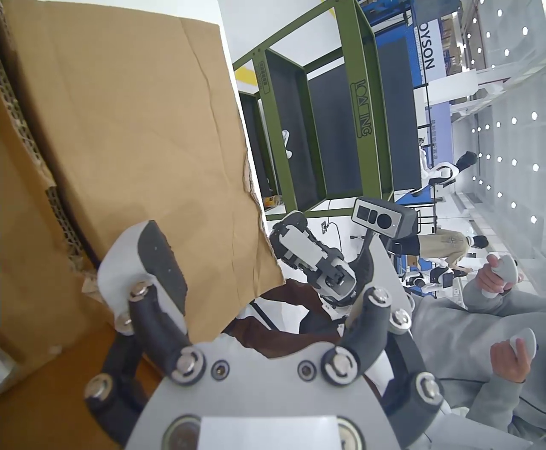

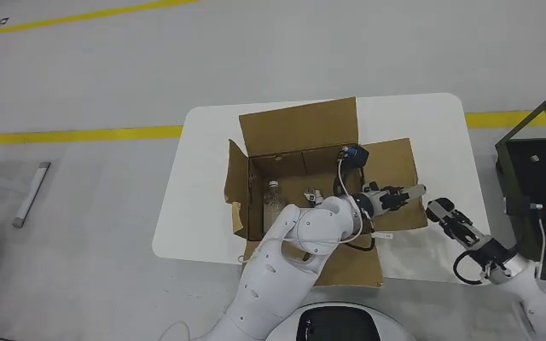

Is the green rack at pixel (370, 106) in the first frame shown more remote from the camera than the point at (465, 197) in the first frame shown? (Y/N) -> N.
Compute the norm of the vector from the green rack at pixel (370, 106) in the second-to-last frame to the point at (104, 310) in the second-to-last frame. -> 76.4 centimeters.
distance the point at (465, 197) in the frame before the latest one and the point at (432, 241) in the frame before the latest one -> 291.8 centimeters.
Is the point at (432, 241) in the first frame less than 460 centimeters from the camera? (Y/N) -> Y.
